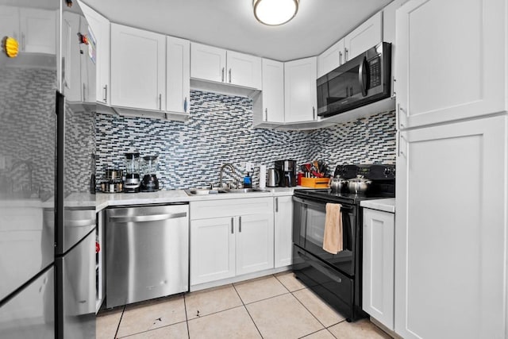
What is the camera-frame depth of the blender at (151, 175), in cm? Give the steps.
Edge pixels: (150, 155), (149, 191)
True size parallel to the image plane ≈ 37.5 cm
Size in pixels = √((150 - 149)² + (191 - 155)²) = 36 px
Focal length ≈ 230 px
Depth = focal length · true size / size in pixels = 230 · 37.5 / 36 = 239.6 cm
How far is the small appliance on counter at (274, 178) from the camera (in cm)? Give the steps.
Edge pixels: (273, 168), (273, 187)
True size parallel to the image plane ≈ 24.4 cm
Size in pixels = 187 - 168 = 19 px
Depth = focal length · true size / size in pixels = 230 · 24.4 / 19 = 295.4 cm
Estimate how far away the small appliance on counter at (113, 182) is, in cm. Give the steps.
Edge pixels: (112, 168), (112, 193)
True size parallel to the image plane ≈ 23.7 cm
Size in pixels = 193 - 168 = 25 px
Depth = focal length · true size / size in pixels = 230 · 23.7 / 25 = 218.0 cm
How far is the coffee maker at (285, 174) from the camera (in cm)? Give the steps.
Edge pixels: (285, 159), (285, 186)
True size parallel to the image plane ≈ 34.8 cm
Size in pixels = 186 - 159 = 27 px
Depth = focal length · true size / size in pixels = 230 · 34.8 / 27 = 296.4 cm
